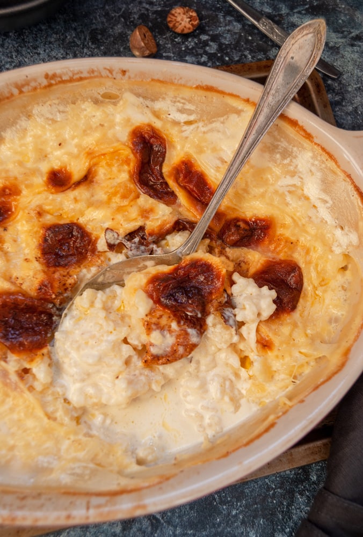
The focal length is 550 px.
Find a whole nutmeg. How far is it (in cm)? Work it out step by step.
Position in the image: (182, 20)
Opposite edges: (166, 19), (198, 21)
Size in pixels = √((198 − 166)² + (21 − 19)²) = 32 px
True size ≈ 2.0 cm
Depth = focal length × true size ÷ size in pixels = 550 × 2.0 ÷ 32 = 34.4 cm
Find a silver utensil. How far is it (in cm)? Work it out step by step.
Position in the image: (258, 124)
Opposite edges: (63, 316), (325, 23)
Size in pixels = √((325 − 63)² + (316 − 23)²) = 393 px
True size ≈ 20.0 cm
Depth = focal length × true size ÷ size in pixels = 550 × 20.0 ÷ 393 = 28.0 cm
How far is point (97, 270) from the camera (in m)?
0.312
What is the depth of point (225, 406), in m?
0.297
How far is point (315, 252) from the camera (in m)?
0.303
